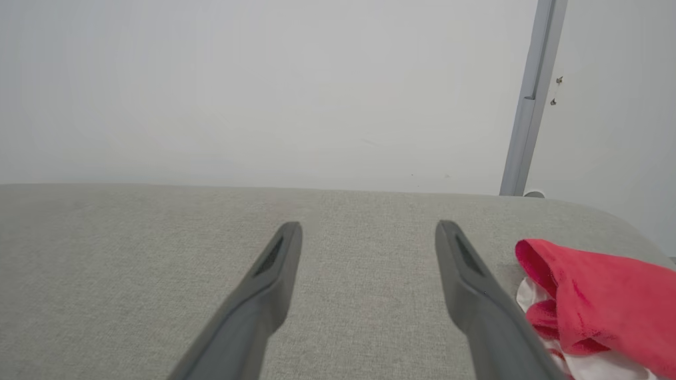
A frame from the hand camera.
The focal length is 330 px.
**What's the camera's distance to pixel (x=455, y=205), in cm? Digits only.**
41.6

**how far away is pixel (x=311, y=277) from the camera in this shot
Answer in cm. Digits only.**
30.6

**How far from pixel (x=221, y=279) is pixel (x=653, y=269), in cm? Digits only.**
36.2

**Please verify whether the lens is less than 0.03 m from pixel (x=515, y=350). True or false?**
false

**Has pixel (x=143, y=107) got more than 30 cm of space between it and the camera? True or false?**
true

